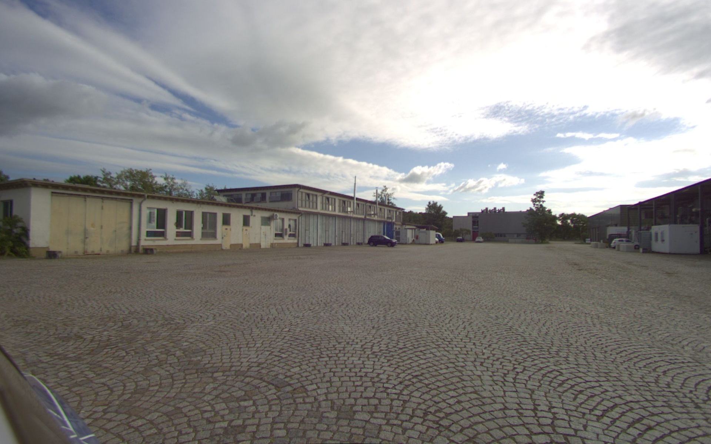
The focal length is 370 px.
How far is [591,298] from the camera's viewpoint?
9159 millimetres

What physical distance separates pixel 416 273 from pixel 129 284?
9.59 metres

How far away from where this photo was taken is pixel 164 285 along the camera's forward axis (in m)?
10.2

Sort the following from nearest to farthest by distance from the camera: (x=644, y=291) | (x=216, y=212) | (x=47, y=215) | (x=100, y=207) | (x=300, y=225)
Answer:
(x=644, y=291) < (x=47, y=215) < (x=100, y=207) < (x=216, y=212) < (x=300, y=225)

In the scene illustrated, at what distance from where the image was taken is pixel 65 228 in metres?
22.1

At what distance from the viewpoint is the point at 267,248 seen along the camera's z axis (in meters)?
38.7

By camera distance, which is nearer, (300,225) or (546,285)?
(546,285)

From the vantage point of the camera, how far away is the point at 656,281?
14.0 meters

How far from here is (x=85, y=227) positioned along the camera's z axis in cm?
2305

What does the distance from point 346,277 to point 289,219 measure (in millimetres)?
30818

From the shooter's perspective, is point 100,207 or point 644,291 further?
point 100,207

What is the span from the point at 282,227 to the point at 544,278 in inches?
1232

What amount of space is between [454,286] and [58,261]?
1993 centimetres

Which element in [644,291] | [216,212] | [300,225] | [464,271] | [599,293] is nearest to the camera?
[599,293]

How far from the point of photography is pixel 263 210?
38.0m

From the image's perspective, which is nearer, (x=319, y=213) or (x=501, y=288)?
(x=501, y=288)

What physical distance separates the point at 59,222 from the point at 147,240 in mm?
5593

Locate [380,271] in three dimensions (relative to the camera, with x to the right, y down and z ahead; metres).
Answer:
(1.24, 2.01, 15.17)

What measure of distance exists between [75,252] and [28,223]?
2.90m

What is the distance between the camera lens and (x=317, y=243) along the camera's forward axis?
1914 inches

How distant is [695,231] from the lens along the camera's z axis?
3583cm

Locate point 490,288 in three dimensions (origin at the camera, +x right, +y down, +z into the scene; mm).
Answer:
(3941, 1833, 10345)

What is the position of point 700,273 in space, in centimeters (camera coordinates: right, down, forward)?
(1630, 240, 1721)
